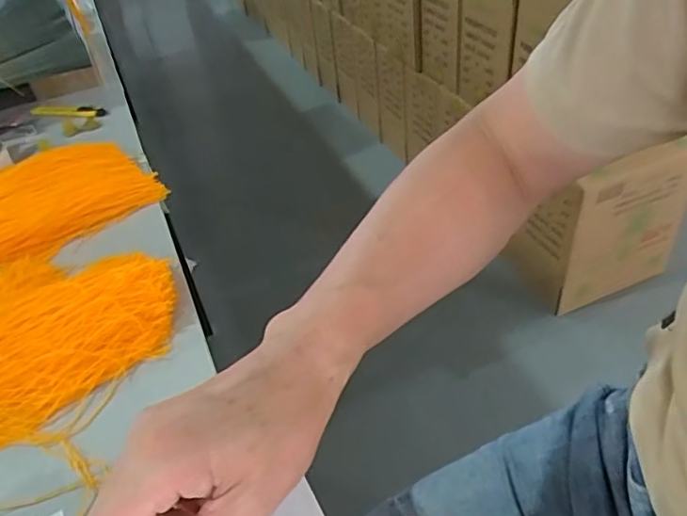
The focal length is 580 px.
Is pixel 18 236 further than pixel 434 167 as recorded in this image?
Yes

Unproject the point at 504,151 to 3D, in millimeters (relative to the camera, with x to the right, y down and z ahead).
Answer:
(99, -66, 357)

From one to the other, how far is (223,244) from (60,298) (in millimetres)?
1223

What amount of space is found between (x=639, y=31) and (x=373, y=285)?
0.17m

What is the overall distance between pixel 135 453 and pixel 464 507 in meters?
0.32

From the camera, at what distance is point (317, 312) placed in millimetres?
297

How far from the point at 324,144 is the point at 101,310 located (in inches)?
54.91

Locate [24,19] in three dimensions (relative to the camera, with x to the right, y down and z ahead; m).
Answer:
(-0.419, -0.314, 0.764)

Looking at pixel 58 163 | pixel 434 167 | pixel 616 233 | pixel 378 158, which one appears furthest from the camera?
pixel 378 158

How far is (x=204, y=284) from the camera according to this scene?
5.507 ft

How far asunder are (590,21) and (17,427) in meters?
0.46

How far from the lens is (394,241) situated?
1.088 ft

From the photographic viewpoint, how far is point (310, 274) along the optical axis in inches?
70.78

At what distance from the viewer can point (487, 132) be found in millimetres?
366

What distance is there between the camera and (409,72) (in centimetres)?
162.7

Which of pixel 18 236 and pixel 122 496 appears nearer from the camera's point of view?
pixel 122 496

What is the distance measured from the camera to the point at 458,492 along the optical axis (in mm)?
482

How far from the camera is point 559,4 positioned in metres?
1.17

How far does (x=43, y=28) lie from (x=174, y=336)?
0.55 meters

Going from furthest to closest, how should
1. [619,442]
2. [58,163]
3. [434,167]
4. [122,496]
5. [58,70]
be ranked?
1. [58,70]
2. [58,163]
3. [619,442]
4. [434,167]
5. [122,496]

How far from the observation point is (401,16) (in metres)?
1.60

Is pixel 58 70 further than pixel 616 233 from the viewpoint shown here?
No

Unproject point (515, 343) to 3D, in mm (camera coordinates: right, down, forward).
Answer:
(404, 201, 1367)
